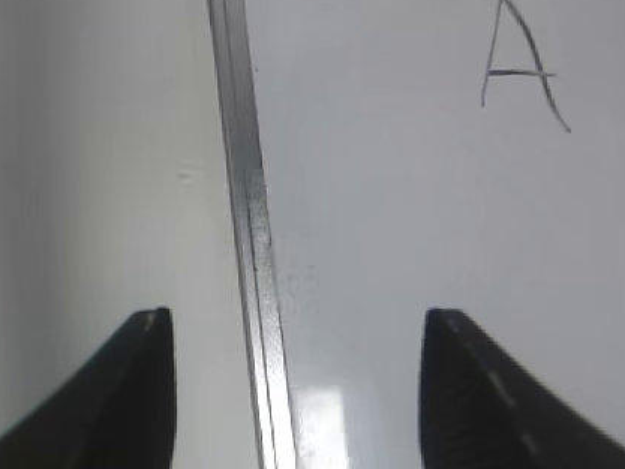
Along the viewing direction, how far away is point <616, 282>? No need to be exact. 42cm.
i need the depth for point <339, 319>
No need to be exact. 40cm.
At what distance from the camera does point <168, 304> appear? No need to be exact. 39cm.
